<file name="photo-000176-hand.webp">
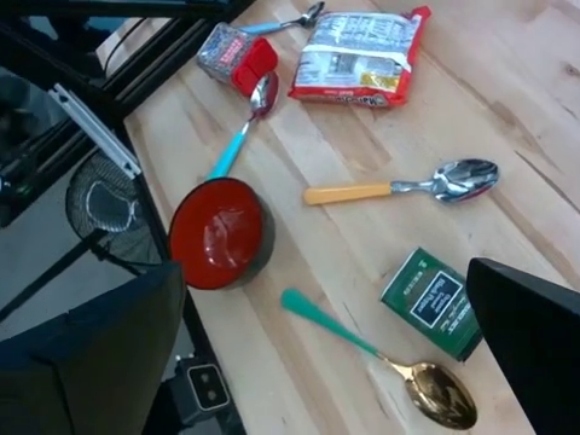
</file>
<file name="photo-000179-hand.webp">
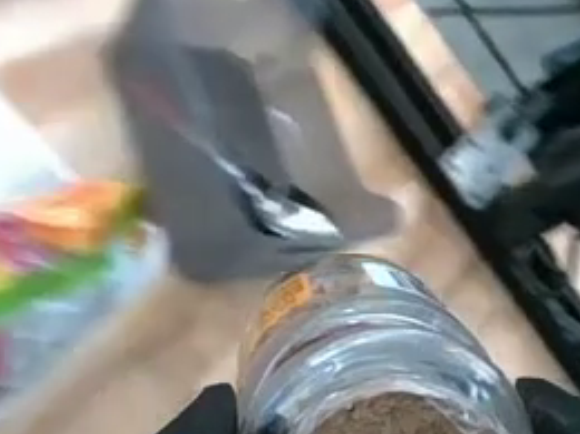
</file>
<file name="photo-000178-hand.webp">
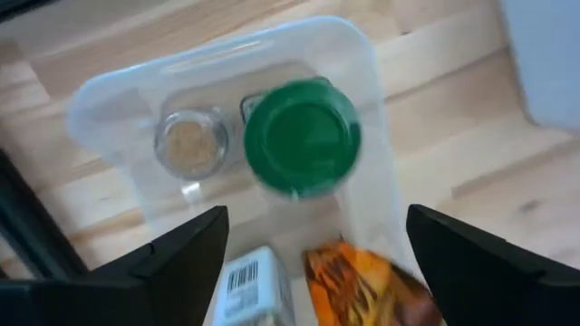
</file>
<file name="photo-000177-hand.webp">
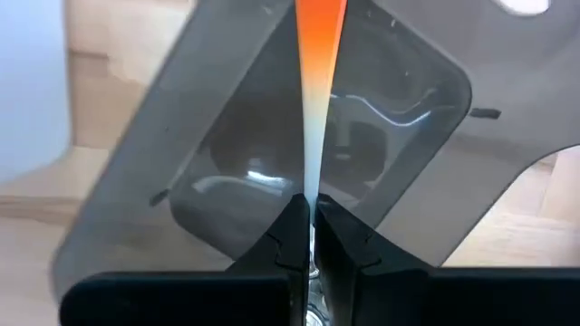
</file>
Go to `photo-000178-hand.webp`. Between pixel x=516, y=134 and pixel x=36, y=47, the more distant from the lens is pixel x=516, y=134.
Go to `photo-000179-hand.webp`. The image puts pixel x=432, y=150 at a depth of twenty-six inches.
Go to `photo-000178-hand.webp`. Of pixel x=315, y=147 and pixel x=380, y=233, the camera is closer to pixel x=315, y=147.
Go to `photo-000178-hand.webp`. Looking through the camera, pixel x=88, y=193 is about eight inches away.
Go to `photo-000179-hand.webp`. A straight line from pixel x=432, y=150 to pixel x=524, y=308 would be seven inches long.
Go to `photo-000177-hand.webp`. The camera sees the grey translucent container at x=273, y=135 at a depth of seven inches.
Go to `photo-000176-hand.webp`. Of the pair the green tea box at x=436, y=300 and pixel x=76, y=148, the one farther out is pixel x=76, y=148.
